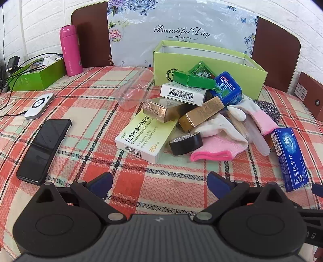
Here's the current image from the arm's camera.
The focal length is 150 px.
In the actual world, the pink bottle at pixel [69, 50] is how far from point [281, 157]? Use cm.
about 64.2 cm
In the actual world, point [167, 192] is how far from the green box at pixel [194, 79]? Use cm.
about 17.9 cm
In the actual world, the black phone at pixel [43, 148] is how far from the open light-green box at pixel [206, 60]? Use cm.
about 36.3 cm
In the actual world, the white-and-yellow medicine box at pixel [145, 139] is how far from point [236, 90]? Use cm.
about 18.7 cm
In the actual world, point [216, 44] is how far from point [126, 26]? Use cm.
about 29.0 cm
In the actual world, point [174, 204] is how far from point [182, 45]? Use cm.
about 43.2 cm
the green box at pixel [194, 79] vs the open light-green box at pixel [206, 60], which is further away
the open light-green box
